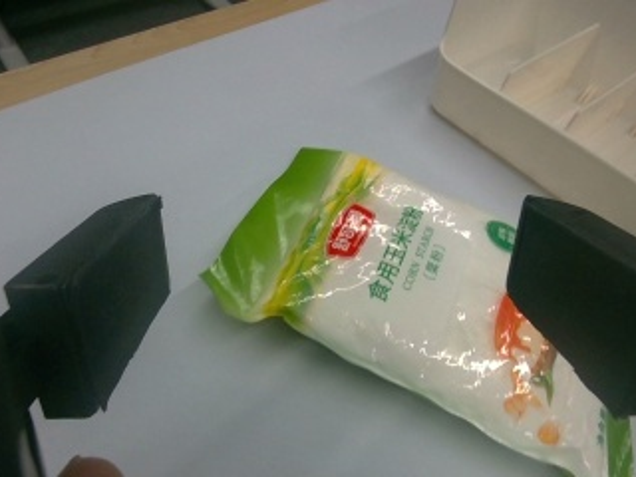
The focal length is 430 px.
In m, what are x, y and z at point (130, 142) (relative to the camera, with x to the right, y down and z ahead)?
(-0.133, -0.068, 0.303)

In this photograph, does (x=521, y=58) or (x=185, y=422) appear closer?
(x=185, y=422)

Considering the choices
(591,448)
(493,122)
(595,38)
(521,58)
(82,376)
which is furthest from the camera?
(521,58)

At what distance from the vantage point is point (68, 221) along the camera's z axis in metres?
0.258

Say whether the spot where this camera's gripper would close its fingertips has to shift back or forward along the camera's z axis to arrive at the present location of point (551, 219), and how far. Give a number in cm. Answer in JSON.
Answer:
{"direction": "back", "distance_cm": 2.2}

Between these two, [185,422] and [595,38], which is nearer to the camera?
[185,422]

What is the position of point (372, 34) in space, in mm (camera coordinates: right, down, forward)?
(54, -202, 426)

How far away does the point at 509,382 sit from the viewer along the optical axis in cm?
20.3

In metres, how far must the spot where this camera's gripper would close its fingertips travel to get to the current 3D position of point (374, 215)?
0.144

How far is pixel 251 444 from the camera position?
0.644 feet

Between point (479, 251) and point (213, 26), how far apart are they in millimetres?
347

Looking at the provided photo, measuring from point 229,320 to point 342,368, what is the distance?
0.065 meters

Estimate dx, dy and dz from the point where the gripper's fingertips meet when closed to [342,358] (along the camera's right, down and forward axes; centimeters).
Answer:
(1.0, 6.7, 11.8)

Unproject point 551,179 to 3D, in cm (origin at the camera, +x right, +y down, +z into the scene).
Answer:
(16.2, -4.1, 30.0)

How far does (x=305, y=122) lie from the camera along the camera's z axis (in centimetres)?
33.6

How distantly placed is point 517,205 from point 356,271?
0.496 ft

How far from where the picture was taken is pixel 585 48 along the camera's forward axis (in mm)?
358

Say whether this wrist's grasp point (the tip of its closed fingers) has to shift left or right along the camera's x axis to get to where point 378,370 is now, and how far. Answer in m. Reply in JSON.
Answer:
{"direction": "right", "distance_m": 0.025}

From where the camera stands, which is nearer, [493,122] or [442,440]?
[442,440]

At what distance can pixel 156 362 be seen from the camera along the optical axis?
0.213 m

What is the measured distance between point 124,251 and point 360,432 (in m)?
0.165

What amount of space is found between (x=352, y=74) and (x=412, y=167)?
119mm

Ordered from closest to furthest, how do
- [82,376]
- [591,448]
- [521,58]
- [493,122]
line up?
1. [82,376]
2. [591,448]
3. [493,122]
4. [521,58]

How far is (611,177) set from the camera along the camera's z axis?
0.865ft

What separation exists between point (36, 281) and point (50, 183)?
250mm

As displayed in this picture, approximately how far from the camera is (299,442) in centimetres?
19.9

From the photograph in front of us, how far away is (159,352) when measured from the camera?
216mm
